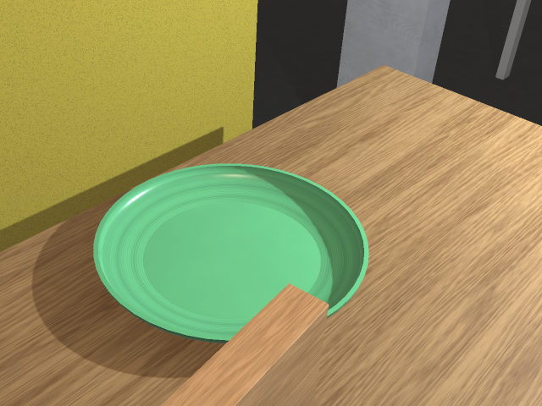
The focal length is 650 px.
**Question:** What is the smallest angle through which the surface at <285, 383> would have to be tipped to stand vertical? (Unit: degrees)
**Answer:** 0°

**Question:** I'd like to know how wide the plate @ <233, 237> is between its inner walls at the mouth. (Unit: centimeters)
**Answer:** 21.1 cm

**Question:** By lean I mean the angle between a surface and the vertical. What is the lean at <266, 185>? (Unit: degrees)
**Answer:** 65°

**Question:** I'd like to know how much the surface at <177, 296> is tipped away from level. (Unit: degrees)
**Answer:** 0°

